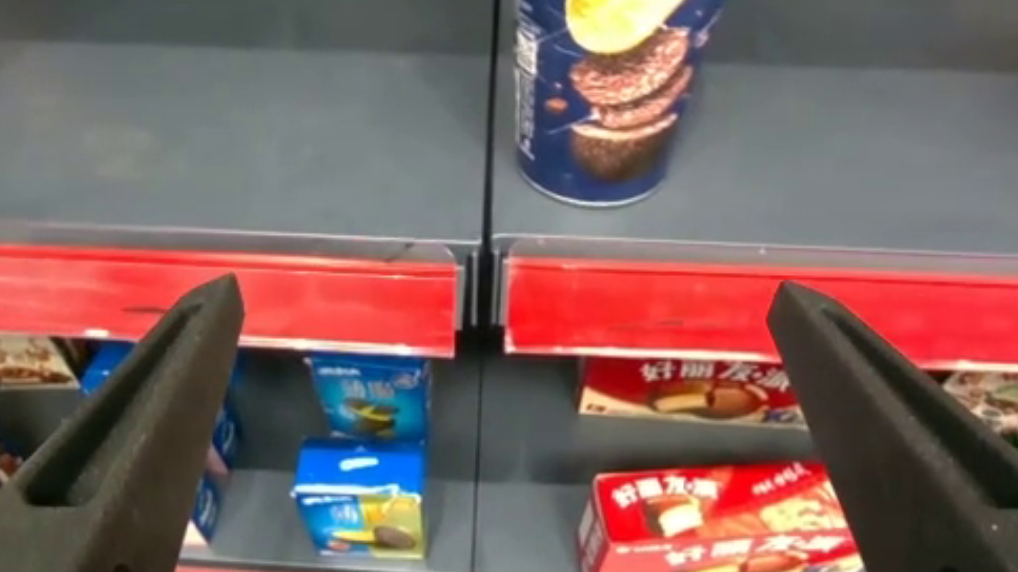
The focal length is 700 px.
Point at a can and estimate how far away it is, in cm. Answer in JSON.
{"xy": [621, 3], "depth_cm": 22.6}
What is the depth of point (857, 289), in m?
0.27
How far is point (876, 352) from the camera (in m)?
0.10
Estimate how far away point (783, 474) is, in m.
0.54
